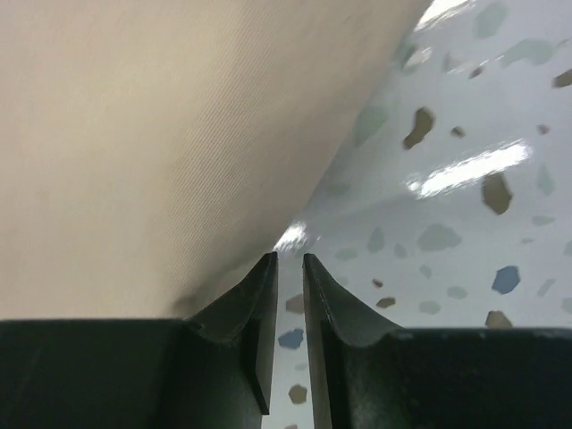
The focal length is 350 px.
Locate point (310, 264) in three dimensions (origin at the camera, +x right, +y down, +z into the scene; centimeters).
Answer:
(0.6, 1.6, 12.8)

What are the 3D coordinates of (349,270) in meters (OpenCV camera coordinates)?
(0.030, 0.027, 0.191)

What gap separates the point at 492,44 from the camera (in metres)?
0.14

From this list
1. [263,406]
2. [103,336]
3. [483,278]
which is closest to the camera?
[103,336]

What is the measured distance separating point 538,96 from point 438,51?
4.6 cm

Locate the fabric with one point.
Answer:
(161, 134)

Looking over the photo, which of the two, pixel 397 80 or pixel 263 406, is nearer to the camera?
pixel 263 406

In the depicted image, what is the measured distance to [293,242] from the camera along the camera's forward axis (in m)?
0.19

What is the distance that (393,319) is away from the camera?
19.4 cm

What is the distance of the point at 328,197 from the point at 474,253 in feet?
0.26

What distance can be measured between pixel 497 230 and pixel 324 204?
0.277ft

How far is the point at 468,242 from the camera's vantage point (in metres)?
0.17

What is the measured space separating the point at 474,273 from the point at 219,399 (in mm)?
163

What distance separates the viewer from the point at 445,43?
0.15m

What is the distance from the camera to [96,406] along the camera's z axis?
0.096ft

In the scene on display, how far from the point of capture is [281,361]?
21.9cm

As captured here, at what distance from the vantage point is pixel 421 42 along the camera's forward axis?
0.15 metres

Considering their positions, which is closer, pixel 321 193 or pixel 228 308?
pixel 228 308
